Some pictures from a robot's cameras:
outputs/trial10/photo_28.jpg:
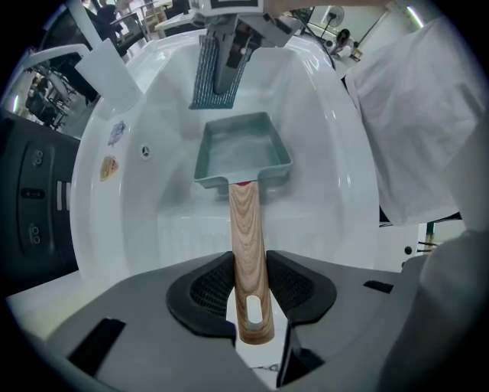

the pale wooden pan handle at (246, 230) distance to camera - 10 cm.
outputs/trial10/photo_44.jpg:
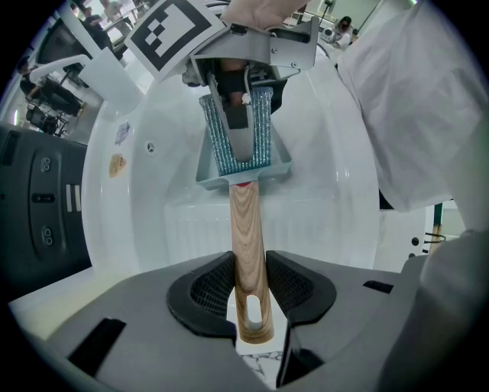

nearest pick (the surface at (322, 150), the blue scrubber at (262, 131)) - The blue scrubber at (262, 131).
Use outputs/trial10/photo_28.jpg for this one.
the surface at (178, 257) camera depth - 15 cm.
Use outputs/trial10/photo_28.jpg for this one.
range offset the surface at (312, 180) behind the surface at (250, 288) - 8 cm.
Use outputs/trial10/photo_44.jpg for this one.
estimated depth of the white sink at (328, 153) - 16 cm.
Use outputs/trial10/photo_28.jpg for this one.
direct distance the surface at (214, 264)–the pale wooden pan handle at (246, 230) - 4 cm.
